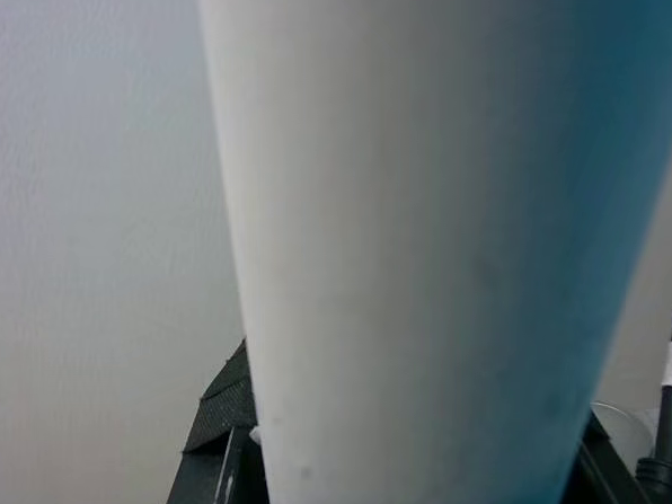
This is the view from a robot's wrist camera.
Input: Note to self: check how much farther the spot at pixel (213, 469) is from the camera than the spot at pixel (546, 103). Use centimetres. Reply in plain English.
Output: The front-to-back separation from the spot at pixel (546, 103) back to the spot at pixel (213, 469) is 2.1 centimetres.
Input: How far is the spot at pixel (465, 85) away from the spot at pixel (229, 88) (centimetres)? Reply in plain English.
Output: The spot at pixel (465, 85) and the spot at pixel (229, 88) are 2.5 centimetres apart.
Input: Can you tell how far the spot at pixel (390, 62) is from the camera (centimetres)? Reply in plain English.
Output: The camera sees the spot at pixel (390, 62) at a depth of 4.1 centimetres.
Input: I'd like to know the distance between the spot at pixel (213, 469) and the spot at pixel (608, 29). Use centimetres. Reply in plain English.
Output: Straight-line distance, the spot at pixel (213, 469) to the spot at pixel (608, 29): 6.8 centimetres.
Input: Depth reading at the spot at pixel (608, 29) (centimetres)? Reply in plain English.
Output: Along the camera's viewing axis, the spot at pixel (608, 29) is 4.0 centimetres out.
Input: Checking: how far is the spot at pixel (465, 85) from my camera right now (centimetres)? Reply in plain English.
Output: From the viewpoint of this photo, the spot at pixel (465, 85) is 4.1 centimetres away.
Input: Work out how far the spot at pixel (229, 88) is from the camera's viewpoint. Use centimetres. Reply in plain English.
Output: The camera's distance to the spot at pixel (229, 88) comes out to 5.0 centimetres.
